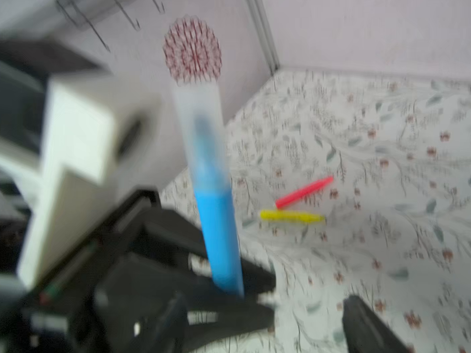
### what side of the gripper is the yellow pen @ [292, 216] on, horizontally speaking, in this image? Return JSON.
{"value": "right"}

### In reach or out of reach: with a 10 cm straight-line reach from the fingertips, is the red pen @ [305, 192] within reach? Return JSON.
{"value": false}

